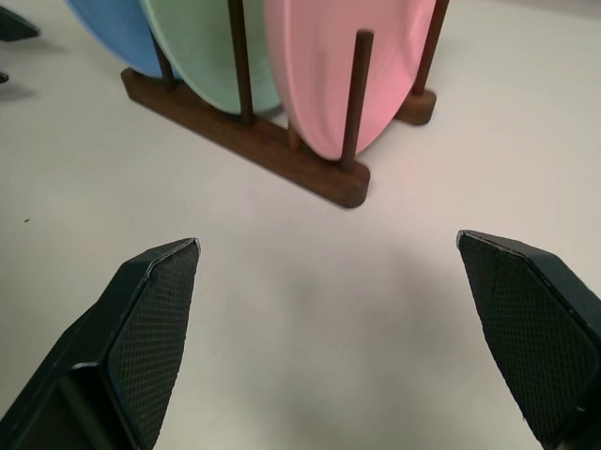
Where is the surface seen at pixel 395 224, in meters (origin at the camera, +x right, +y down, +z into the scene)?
(0.057, 0.000, 0.210)

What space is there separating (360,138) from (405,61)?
71mm

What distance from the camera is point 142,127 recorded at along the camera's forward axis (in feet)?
0.874

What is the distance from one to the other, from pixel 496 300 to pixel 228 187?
17.5 centimetres

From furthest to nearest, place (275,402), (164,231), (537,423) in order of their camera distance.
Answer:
(164,231) > (275,402) > (537,423)

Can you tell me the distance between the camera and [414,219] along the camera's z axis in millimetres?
212

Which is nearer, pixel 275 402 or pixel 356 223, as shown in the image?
pixel 275 402

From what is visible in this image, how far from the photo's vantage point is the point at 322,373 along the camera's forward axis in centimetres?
15.8

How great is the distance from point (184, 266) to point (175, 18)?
0.520 ft

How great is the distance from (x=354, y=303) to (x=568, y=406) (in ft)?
0.387

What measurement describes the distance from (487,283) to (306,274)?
0.111 metres

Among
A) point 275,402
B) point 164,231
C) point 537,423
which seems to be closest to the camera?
point 537,423

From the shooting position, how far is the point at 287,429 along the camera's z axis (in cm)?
14.4

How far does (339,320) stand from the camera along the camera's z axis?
173mm

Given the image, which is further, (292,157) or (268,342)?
(292,157)

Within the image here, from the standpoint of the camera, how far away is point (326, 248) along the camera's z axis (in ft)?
0.658

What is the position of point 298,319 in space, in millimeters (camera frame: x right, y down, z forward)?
(1, 44, 174)

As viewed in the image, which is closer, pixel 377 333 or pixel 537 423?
pixel 537 423

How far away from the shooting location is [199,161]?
0.799 ft

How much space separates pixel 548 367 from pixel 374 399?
9.6cm

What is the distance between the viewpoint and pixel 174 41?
0.194 meters

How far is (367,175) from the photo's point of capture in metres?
0.212

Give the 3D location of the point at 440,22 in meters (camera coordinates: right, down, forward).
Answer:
(0.090, -0.126, 0.227)
